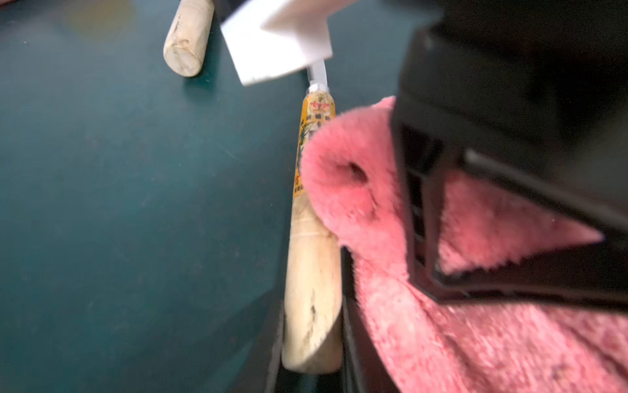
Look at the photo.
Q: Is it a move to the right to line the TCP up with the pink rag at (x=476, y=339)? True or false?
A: True.
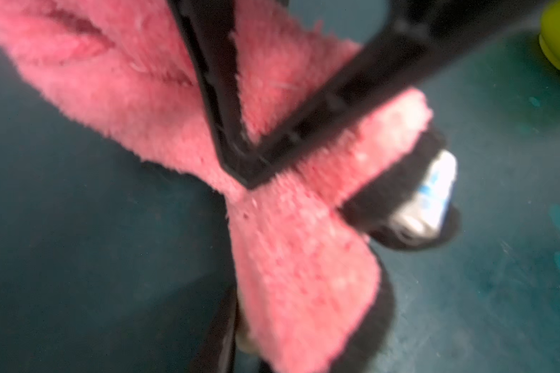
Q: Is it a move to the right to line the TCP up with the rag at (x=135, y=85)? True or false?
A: False.
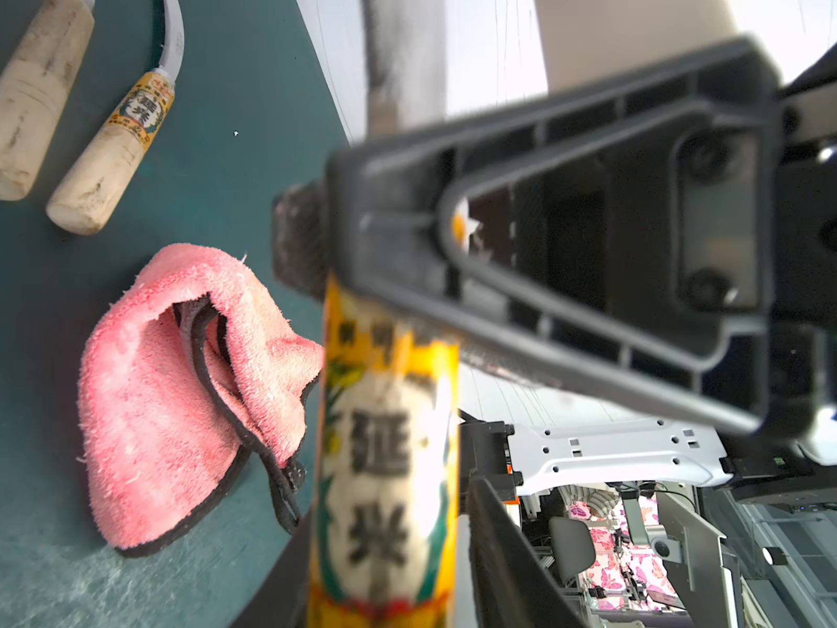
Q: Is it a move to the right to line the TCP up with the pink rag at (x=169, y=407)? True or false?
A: False.
